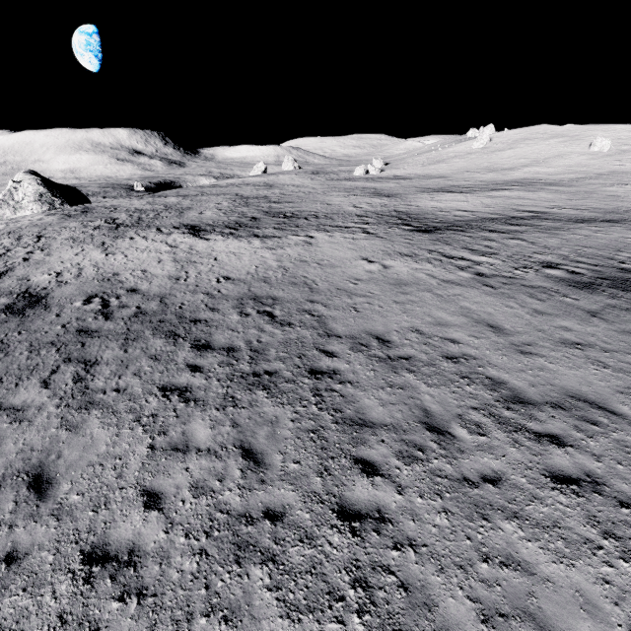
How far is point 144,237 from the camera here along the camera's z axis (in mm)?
26141

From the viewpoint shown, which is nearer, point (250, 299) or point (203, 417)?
point (203, 417)

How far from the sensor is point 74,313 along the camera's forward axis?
13.3 meters

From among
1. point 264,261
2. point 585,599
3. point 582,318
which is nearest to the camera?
point 585,599

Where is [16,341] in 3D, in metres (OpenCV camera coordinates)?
(-10.68, 0.93, 11.26)

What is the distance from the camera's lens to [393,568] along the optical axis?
15.6 ft

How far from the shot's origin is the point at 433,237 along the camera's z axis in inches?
914

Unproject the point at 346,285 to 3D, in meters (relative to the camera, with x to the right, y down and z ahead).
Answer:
(1.49, -1.44, 15.15)

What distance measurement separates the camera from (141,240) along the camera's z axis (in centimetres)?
2519

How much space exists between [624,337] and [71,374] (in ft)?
57.2

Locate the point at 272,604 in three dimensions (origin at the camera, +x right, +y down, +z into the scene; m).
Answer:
(-0.60, 4.06, 4.42)

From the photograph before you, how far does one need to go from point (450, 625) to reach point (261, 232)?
25.8 m

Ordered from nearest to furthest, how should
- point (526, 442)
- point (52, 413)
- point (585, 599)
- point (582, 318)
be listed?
point (585, 599) → point (526, 442) → point (52, 413) → point (582, 318)

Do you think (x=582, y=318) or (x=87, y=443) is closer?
(x=87, y=443)

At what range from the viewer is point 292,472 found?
20.5ft

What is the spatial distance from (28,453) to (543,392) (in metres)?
12.2

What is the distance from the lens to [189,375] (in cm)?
920

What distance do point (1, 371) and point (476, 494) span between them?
13244 millimetres

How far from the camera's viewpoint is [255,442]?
274 inches

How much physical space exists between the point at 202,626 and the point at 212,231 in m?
27.1

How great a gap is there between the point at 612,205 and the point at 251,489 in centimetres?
4282

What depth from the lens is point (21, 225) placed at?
108 feet
